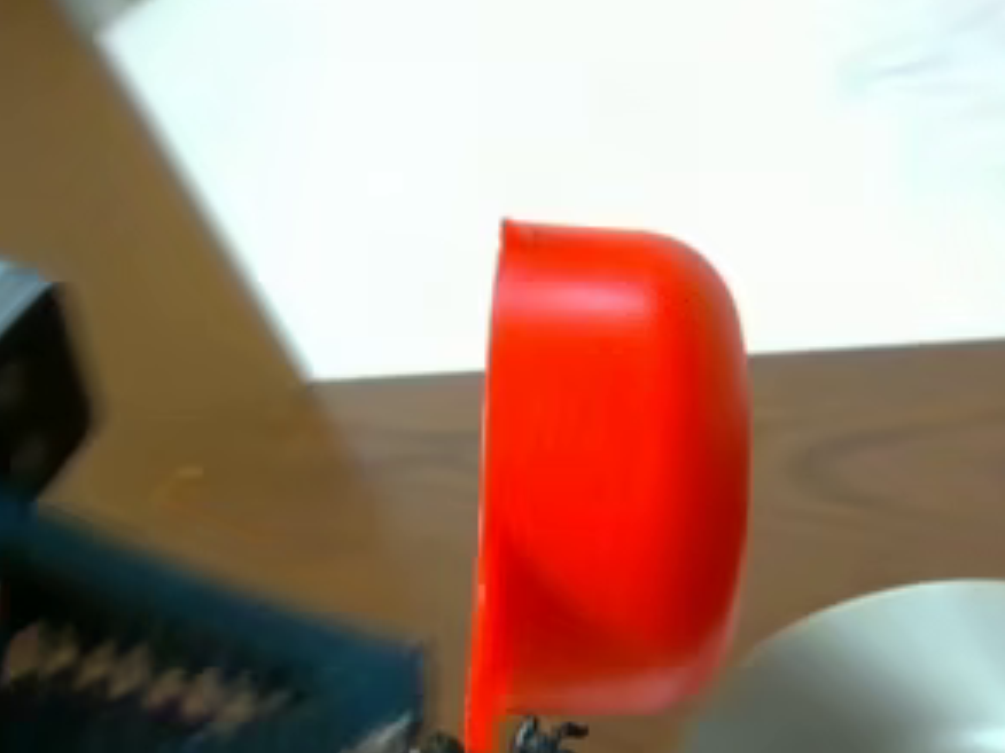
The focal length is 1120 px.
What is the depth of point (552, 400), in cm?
9.2
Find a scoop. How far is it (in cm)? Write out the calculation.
Pixel: (610, 479)
Edges: (599, 714), (630, 230)
Apparent size = √((630 - 599)² + (714 - 230)²) = 485 px
Actual size ≈ 4.2 cm
Depth = focal length · actual size / apparent size = 1120 · 4.2 / 485 = 9.7 cm
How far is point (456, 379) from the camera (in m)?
0.870
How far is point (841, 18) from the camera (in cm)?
50.2
